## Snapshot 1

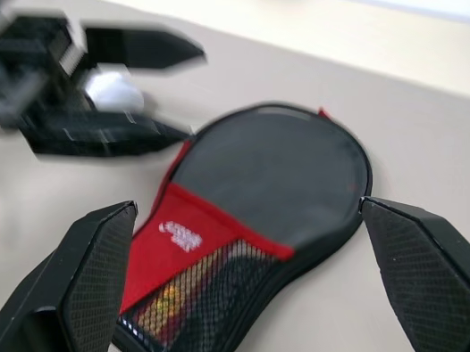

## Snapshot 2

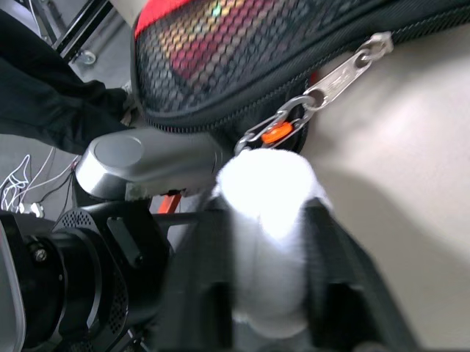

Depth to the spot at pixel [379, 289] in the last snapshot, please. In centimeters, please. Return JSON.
{"answer_cm": 6.3}
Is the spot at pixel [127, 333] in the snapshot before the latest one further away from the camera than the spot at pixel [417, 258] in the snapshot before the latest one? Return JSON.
{"answer": true}
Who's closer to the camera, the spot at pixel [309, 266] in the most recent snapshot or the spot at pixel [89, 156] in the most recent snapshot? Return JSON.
{"answer": "spot at pixel [309, 266] in the most recent snapshot"}
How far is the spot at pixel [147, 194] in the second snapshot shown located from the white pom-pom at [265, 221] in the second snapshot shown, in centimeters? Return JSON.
{"answer_cm": 30.8}
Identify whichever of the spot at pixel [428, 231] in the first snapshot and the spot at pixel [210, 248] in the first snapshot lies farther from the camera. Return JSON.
{"answer": "spot at pixel [210, 248] in the first snapshot"}
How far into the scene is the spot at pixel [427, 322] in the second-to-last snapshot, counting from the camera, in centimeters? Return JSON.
{"answer_cm": 7.6}
